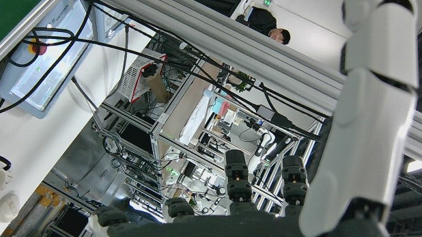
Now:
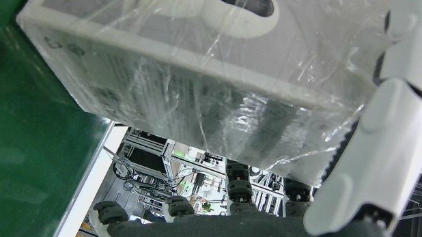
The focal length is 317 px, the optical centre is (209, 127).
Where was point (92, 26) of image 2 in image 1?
out of view
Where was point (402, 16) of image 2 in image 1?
moved
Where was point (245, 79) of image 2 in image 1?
out of view
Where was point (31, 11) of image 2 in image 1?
out of view
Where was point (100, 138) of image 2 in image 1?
[39, 2]
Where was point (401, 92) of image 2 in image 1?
moved
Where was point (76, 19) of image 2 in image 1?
out of view
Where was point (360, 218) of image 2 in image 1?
on the gripper
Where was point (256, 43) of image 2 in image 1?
out of view
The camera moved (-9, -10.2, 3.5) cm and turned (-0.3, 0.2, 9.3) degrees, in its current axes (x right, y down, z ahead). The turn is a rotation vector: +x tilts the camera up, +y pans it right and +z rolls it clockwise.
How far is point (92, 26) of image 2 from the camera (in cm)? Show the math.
In image 1: out of view, so can't triangulate
Depth by eye ~ 13.5 cm
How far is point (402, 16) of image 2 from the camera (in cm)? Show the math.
In image 1: it moved, so can't triangulate
Depth by eye ~ 9.3 cm
